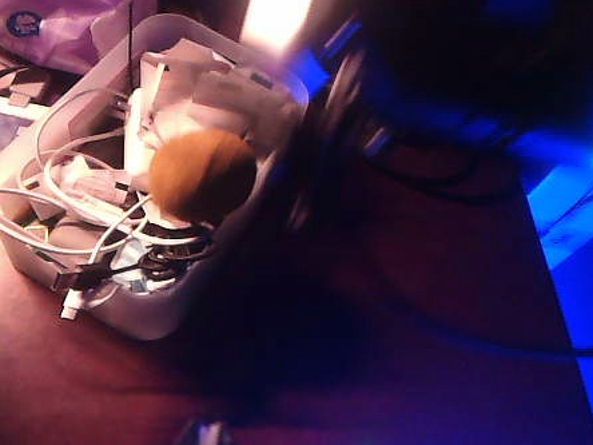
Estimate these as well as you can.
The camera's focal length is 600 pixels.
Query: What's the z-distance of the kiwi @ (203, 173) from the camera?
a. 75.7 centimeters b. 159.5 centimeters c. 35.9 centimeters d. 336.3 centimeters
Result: c
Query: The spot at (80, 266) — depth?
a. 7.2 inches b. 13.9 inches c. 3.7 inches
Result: b
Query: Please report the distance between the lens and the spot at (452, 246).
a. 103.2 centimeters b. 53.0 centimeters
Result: b
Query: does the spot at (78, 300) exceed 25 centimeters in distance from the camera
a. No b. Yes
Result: b
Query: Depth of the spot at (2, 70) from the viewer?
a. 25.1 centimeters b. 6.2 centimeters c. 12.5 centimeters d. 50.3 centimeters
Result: d
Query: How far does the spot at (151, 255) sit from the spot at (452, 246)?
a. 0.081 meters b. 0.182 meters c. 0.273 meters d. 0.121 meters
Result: c
